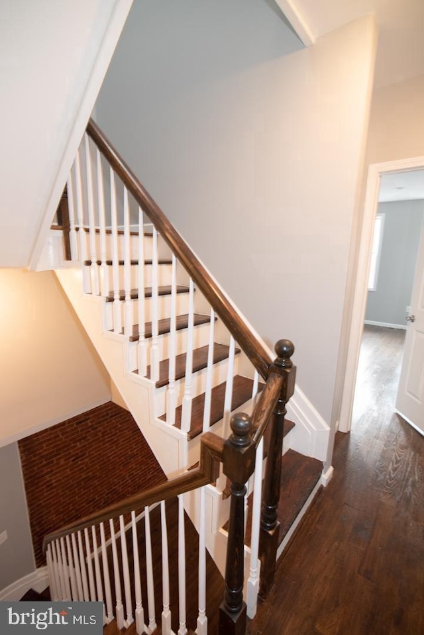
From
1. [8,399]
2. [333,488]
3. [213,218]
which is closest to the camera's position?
[333,488]

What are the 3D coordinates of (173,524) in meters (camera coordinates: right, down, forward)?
(-0.35, 1.91, 2.70)

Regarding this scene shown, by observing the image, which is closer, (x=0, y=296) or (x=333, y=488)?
(x=333, y=488)

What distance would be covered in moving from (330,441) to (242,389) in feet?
2.19

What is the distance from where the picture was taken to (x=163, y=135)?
2570 mm

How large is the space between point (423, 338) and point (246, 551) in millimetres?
2214

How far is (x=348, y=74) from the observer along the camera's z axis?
5.25ft

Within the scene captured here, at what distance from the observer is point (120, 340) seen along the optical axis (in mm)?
1705

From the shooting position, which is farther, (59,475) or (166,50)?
(59,475)

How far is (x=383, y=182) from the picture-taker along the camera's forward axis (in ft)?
14.9

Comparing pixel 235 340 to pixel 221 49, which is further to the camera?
pixel 221 49

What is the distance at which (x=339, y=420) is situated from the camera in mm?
2525

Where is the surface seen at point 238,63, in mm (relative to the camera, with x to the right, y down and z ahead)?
(187, -1777, 2039)

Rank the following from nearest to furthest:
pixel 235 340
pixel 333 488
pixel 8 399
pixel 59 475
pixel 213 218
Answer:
pixel 235 340
pixel 333 488
pixel 213 218
pixel 8 399
pixel 59 475

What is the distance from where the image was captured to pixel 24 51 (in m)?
1.08

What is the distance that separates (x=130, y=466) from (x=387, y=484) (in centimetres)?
341

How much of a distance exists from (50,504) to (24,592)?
99 centimetres

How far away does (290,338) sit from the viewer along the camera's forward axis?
2008mm

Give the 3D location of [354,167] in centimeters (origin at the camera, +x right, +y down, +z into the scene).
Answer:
(80, -84, 164)

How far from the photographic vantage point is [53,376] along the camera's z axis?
313 centimetres

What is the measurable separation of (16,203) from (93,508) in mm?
3848

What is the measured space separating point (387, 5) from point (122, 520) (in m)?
2.80

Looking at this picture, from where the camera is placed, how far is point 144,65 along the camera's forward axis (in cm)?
262
